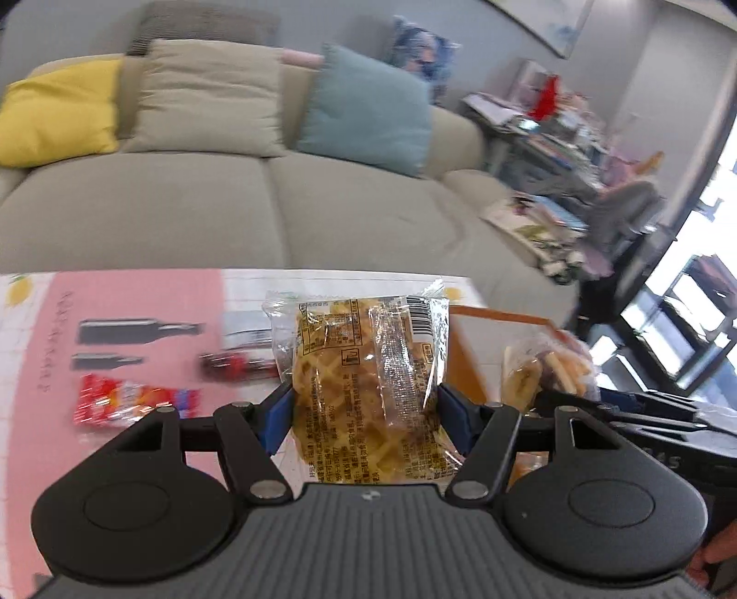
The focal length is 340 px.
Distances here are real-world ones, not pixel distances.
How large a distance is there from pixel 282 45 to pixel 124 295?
3.588ft

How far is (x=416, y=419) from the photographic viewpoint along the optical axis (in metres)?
0.129

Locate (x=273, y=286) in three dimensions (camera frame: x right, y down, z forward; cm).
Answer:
(-14.5, -3.3, 50.1)

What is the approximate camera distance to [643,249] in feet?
3.308

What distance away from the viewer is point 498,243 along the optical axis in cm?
97.0

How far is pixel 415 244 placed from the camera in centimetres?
74.3

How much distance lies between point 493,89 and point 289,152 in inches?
43.65

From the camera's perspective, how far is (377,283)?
596 mm

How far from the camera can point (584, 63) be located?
51.75 inches

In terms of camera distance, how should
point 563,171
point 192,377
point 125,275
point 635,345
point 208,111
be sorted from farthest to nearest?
point 635,345, point 563,171, point 208,111, point 125,275, point 192,377

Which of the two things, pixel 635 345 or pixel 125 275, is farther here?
pixel 635 345

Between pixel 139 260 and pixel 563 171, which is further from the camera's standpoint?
pixel 563 171

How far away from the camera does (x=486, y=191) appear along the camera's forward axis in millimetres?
1210

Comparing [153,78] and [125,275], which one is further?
[153,78]

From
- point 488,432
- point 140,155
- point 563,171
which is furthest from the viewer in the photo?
point 563,171

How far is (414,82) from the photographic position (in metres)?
1.029

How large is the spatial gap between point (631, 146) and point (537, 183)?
1.056 m

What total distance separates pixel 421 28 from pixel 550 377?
1.387m

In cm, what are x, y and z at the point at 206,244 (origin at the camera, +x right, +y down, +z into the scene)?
(-27.3, -10.5, 51.9)

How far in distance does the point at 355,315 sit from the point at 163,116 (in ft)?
2.873

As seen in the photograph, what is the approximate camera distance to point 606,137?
1.509 metres

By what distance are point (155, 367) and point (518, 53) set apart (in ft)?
6.101

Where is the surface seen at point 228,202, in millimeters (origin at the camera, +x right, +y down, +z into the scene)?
(-283, -211, 623)
